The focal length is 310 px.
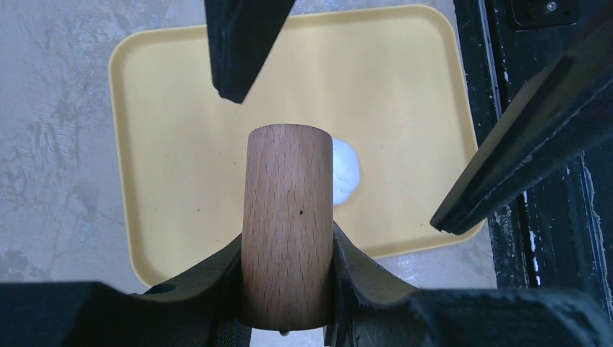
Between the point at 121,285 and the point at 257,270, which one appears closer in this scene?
the point at 257,270

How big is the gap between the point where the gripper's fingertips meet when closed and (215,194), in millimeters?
141

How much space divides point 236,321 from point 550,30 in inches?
15.18

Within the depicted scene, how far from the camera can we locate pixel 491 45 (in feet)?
0.994

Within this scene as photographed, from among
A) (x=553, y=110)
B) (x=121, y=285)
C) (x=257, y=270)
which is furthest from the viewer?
(x=121, y=285)

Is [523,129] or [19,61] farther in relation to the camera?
[19,61]

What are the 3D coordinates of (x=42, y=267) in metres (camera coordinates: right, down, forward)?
(-0.221, 0.075, 0.252)

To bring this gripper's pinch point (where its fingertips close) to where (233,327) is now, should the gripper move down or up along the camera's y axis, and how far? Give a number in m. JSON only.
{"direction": "down", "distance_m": 0.021}

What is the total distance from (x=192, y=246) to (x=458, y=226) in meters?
0.231

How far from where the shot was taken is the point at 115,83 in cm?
26.2

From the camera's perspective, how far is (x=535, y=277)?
287mm

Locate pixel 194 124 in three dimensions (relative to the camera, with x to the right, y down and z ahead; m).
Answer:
(-0.102, -0.045, 0.271)

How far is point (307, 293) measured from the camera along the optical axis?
8.7 centimetres

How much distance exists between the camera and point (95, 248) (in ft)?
0.841

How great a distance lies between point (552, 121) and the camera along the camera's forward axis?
0.202ft

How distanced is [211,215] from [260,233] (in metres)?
0.190

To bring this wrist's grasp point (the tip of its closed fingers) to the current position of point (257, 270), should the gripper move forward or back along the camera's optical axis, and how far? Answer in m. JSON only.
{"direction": "back", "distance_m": 0.059}

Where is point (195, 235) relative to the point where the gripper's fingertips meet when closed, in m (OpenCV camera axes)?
(-0.091, 0.026, 0.116)

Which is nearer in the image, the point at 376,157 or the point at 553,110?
the point at 553,110

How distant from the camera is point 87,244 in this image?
25.6 centimetres

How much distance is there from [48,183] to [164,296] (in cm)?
27.1

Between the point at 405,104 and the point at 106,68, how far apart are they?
26.9 cm

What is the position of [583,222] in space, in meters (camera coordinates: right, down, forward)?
(0.257, 0.044, 0.291)

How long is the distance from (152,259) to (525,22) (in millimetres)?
413

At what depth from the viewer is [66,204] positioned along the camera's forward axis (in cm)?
25.7

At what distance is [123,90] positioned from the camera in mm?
267

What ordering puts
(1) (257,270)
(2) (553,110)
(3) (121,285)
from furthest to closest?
(3) (121,285), (1) (257,270), (2) (553,110)
